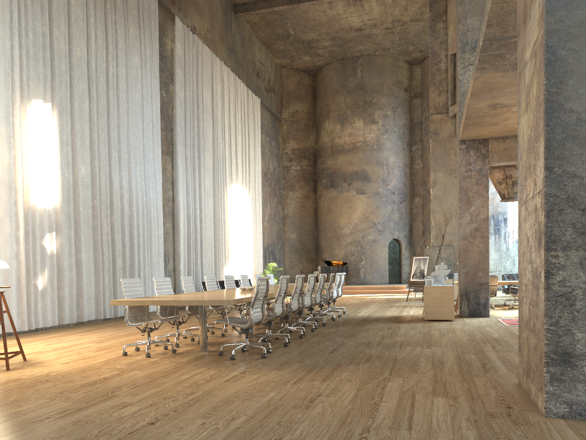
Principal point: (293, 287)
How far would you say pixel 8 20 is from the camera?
8944 millimetres

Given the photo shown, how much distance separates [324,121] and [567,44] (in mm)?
23454

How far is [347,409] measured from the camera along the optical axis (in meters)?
3.90

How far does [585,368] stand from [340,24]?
21.5 metres

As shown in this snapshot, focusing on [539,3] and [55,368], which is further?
[55,368]

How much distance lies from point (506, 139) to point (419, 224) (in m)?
15.5

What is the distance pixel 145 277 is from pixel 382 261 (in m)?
14.5

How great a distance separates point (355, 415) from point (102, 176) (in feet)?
31.9

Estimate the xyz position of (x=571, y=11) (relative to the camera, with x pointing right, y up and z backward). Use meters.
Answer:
(1.93, 1.91, -3.48)

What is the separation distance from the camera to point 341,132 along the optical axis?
25130 mm

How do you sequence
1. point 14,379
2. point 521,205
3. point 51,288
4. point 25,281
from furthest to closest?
1. point 51,288
2. point 25,281
3. point 14,379
4. point 521,205

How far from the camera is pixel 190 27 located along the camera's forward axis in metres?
16.2

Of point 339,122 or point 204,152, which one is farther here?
point 339,122

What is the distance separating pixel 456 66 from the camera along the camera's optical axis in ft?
37.2

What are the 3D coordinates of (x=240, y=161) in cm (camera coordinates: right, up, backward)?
(-207, 498, -1984)

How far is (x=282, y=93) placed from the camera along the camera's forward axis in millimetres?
26014

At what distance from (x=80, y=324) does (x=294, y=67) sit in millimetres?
19873

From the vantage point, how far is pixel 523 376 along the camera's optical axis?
4447 mm

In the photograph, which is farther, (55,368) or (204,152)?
(204,152)

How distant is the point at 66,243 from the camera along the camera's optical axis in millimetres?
10307

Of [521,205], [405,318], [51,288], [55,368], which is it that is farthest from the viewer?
[405,318]

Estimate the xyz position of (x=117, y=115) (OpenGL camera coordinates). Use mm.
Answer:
(-4215, 4144, -12085)

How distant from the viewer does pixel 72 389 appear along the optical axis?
15.6 feet
